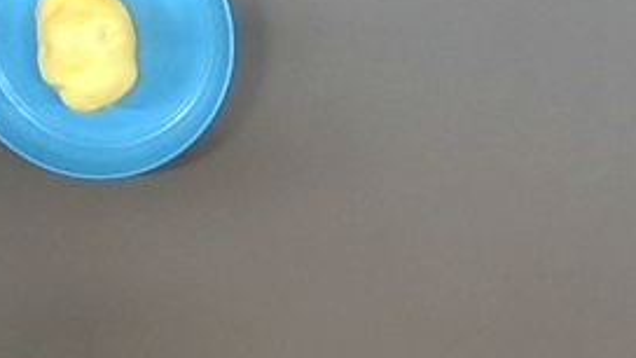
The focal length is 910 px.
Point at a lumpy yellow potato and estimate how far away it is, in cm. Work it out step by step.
Location: (87, 36)
Opposite edges: (37, 46), (133, 41)
Apparent size = sqrt((133 - 37)^2 + (46 - 41)^2) = 96 px
Real size: about 6.3 cm
Depth = focal length * real size / apparent size = 910 * 6.3 / 96 = 59.7 cm
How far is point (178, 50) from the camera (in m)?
0.634
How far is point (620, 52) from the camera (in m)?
0.637
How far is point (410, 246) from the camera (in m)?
0.669
